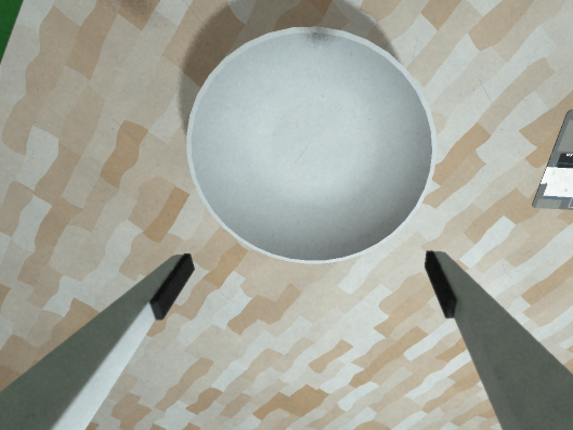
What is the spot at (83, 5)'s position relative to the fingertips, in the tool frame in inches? left by 6.3 inches, up by 3.5 inches and forward by 5.8 inches
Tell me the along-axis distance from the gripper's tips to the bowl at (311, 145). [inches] approximately 5.7 inches
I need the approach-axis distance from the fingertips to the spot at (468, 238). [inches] approximately 6.0 inches
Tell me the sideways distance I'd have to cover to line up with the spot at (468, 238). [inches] right by 5.3 inches
